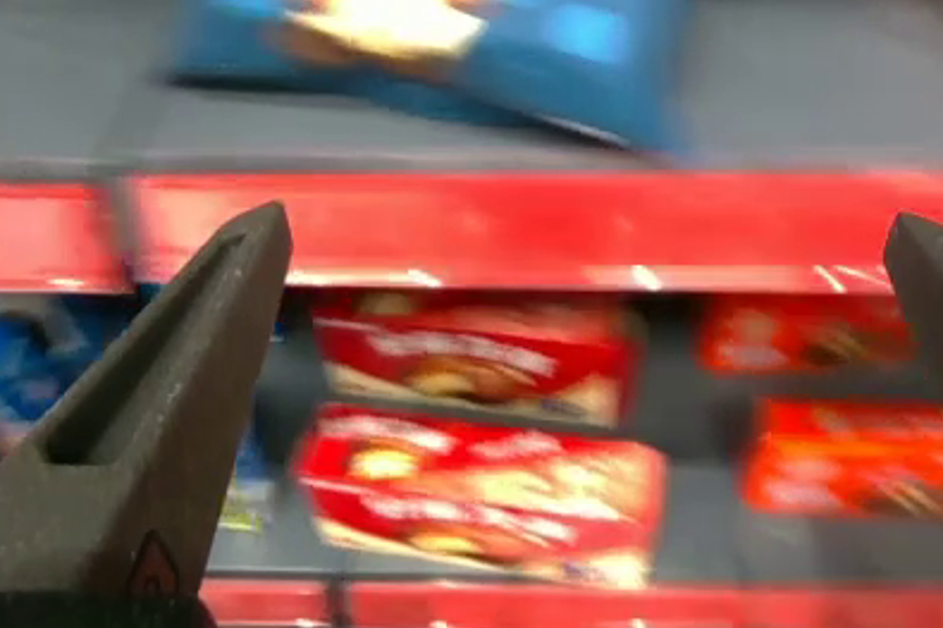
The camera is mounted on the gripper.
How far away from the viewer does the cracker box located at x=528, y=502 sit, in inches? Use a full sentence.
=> In camera coordinates, the cracker box located at x=528, y=502 has a depth of 19.4 in.
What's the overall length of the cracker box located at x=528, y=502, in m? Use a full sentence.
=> At full length, the cracker box located at x=528, y=502 measures close to 0.230 m.
